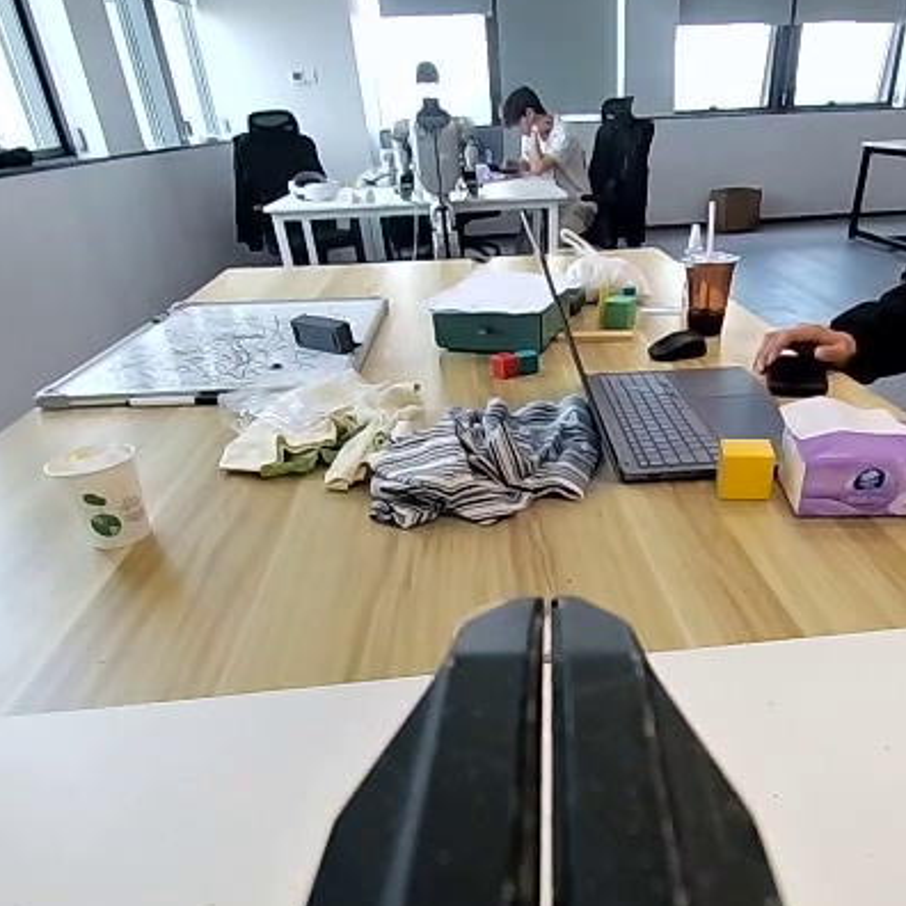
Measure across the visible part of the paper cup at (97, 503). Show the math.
Actual size ≈ 7.7 cm
Opposite edges: (86, 446), (107, 547)
Size in pixels = √((107 − 86)² + (547 − 446)²) = 103 px
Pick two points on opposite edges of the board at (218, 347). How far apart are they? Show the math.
Actual size ≈ 33.9 cm
Opposite edges: (90, 360), (373, 332)
Size in pixels = √((373 − 90)² + (360 − 332)²) = 284 px
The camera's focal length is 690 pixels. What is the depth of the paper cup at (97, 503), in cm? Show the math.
Distance = focal length × actual size / size in pixels = 690 × 7.7 / 103 = 51.6 cm
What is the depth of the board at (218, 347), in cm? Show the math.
Distance = focal length × actual size / size in pixels = 690 × 33.9 / 284 = 82.4 cm
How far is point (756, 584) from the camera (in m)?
0.47
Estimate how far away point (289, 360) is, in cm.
82.6
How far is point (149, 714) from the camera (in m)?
0.39
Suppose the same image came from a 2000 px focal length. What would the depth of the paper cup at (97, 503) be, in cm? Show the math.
Distance = focal length × actual size / size in pixels = 2000 × 7.7 / 103 = 149.5 cm
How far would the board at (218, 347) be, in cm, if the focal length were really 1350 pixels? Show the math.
Distance = focal length × actual size / size in pixels = 1350 × 33.9 / 284 = 161.1 cm
